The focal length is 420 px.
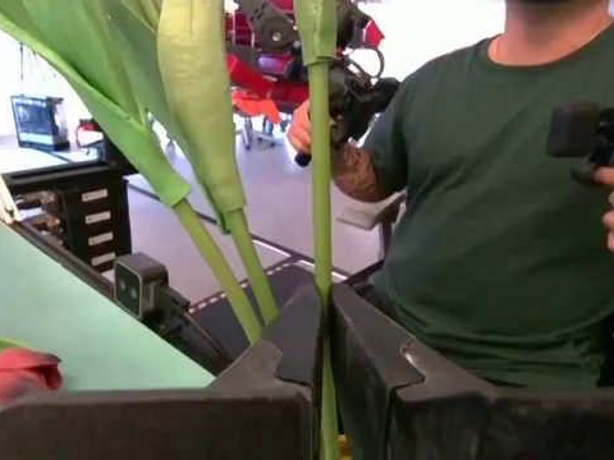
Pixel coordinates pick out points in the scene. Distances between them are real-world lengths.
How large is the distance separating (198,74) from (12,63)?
17.191ft

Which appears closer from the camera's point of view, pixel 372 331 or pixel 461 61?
pixel 372 331

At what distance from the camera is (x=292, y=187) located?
11.747ft

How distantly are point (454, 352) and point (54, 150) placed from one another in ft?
14.661

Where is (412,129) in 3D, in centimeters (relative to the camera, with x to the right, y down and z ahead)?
(16.0, -15.4, 64.3)

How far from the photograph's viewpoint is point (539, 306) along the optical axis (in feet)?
1.874

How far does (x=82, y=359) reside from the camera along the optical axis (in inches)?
12.11

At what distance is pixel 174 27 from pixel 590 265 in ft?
1.962

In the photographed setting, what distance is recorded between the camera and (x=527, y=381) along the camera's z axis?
606 millimetres

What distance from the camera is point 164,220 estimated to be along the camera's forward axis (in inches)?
108.41

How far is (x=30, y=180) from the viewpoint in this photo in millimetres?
637

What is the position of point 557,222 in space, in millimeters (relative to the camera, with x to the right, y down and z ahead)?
(310, -9, 528)

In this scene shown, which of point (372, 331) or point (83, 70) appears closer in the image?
point (372, 331)

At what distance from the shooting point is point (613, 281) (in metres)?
0.551

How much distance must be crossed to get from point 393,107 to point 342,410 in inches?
25.33

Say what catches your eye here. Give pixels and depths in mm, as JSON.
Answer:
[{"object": "green shirt", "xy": [513, 219], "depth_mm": 550}]

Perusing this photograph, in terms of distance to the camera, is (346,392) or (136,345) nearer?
(346,392)

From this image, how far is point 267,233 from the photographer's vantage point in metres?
2.635
